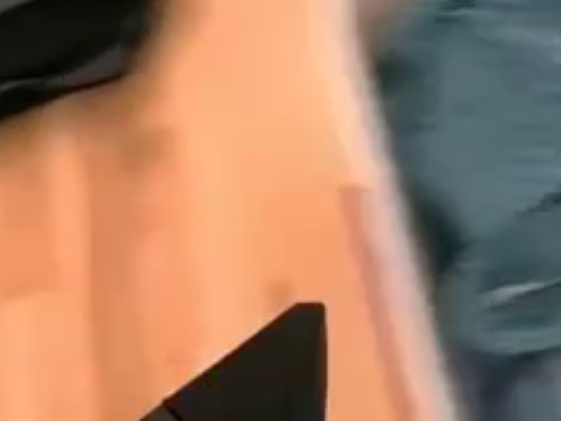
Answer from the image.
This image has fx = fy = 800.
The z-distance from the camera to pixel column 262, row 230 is 49.5 cm.
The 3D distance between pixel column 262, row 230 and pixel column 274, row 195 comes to 2.3 cm.
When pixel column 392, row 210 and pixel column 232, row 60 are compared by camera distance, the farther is pixel column 232, row 60.
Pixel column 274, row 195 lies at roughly 50.0 cm from the camera.
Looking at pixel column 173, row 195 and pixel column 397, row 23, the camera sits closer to pixel column 397, row 23.
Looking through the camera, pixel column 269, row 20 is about 53.5 cm away.
